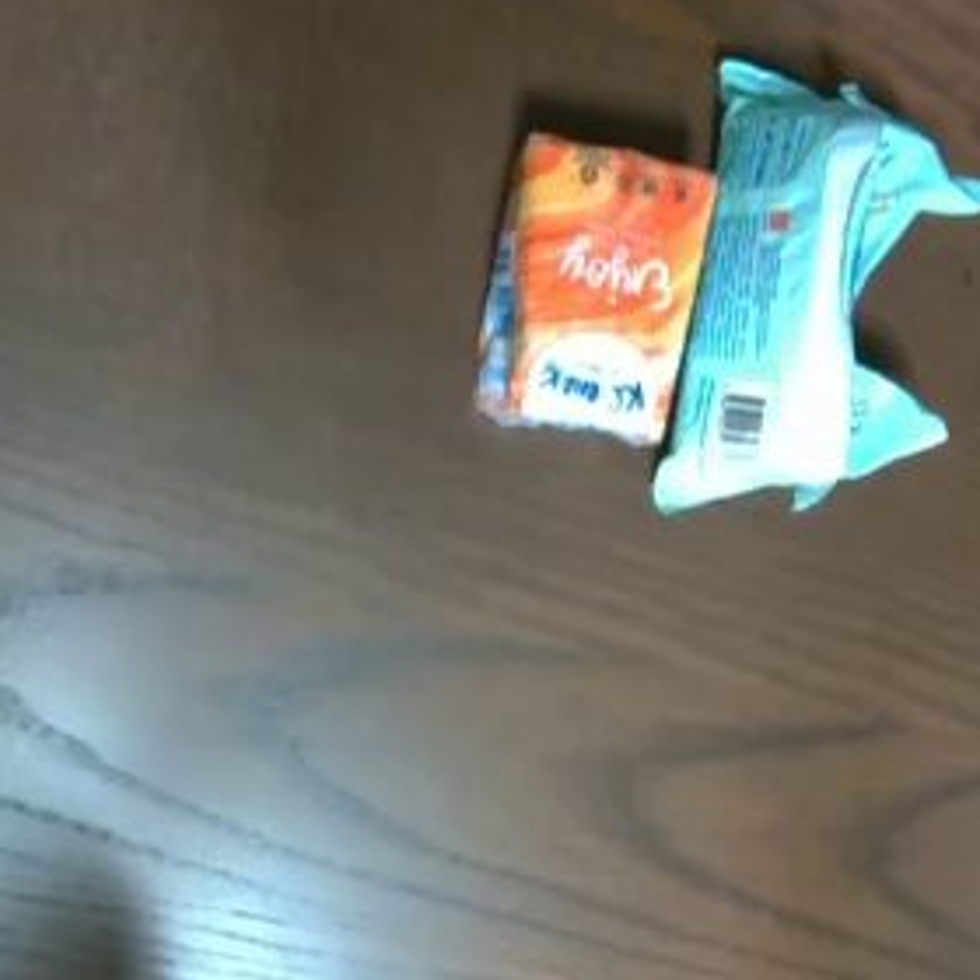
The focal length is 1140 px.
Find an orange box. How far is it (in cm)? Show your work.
Pixel: (596, 253)
Edge pixels: (565, 426), (620, 151)
Size in the image = √((620 - 565)² + (426 - 151)²) = 280 px
Actual size ≈ 7.4 cm
Distance from the camera = focal length × actual size / size in the image = 1140 × 7.4 / 280 = 30.1 cm
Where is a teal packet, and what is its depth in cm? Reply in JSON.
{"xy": [792, 418], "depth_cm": 31.4}
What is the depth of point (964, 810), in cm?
39.1
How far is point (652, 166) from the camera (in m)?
0.30
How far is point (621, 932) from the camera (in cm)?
37.0
